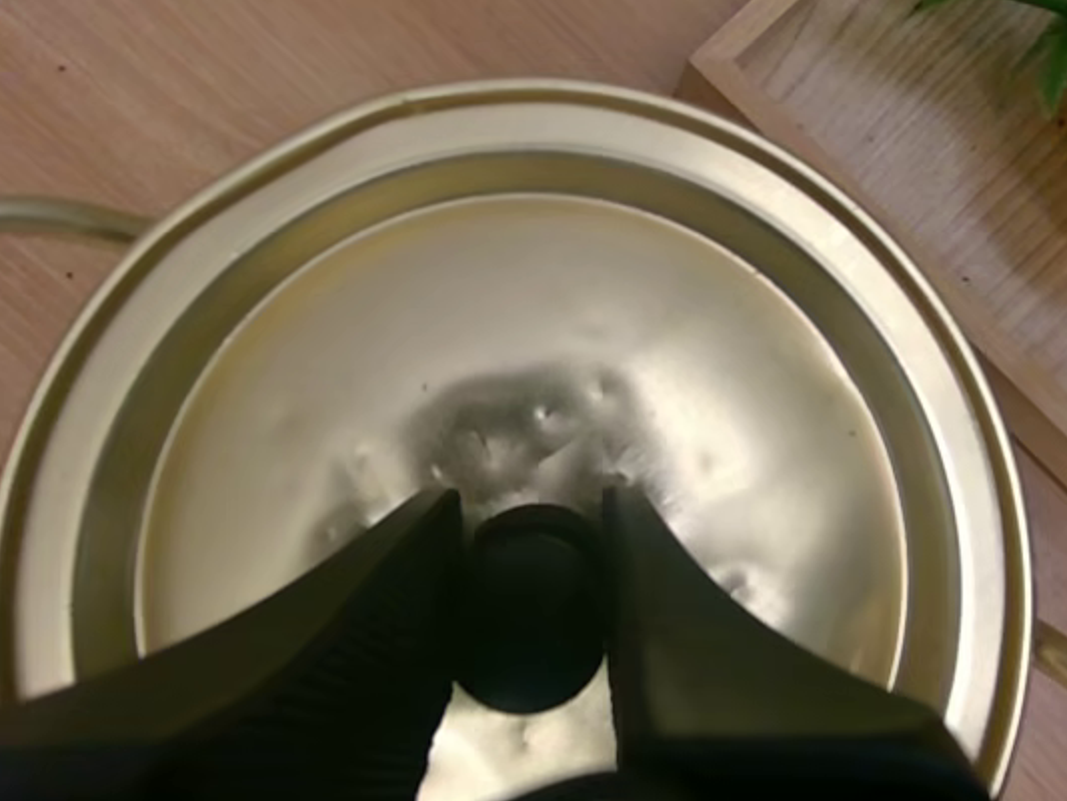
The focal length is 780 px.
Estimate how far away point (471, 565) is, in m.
0.122
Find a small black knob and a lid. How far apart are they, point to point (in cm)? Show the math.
Small black knob: pixel (533, 631), depth ≈ 11.8 cm
Lid: pixel (565, 351), depth ≈ 14.3 cm
Difference across the image ≈ 4.2 cm
Depth difference = 14.3 − 11.8 = 2.5 cm
Straight-line distance = √(difference across the image² + depth difference²) = √(4.2² + 2.5²) = 4.9 cm
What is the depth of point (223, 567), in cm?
13.7
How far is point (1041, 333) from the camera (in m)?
0.206
